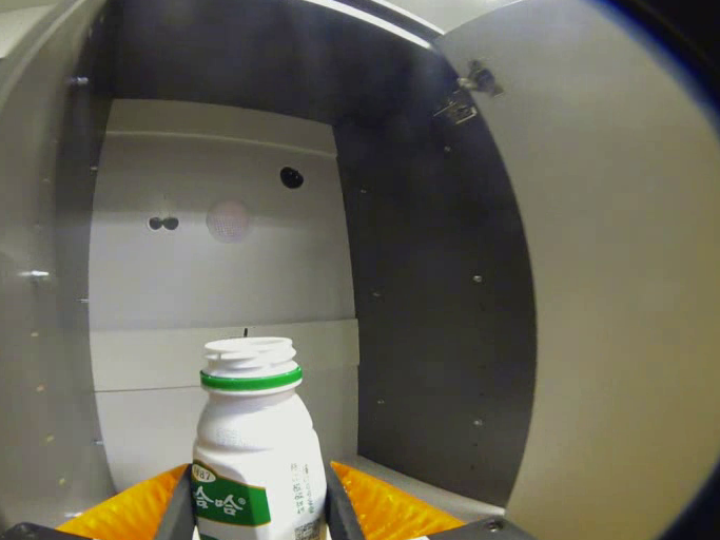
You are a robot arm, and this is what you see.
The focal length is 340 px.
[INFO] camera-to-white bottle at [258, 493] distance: 9.2 cm.
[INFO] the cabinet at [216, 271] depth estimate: 28.6 cm.
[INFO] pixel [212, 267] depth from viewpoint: 28.5 cm.
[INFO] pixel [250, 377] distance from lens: 10.8 cm.
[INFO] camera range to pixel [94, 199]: 23.3 cm.
